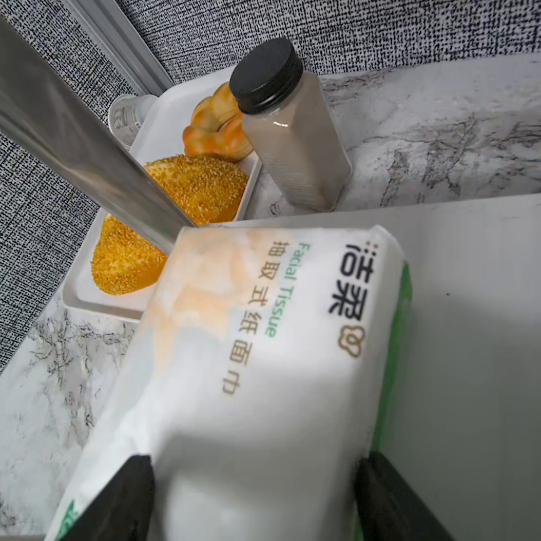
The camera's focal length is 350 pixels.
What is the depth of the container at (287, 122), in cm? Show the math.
Physical span ≈ 5.2 cm
Edges: (251, 143), (329, 113)
Apparent span = √((329 − 251)² + (143 − 113)²) = 84 px
Depth = focal length × physical span ÷ apparent span = 350 × 5.2 ÷ 84 = 21.7 cm
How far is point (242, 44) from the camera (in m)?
0.408
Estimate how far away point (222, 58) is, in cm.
44.2
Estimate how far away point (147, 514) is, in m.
0.090
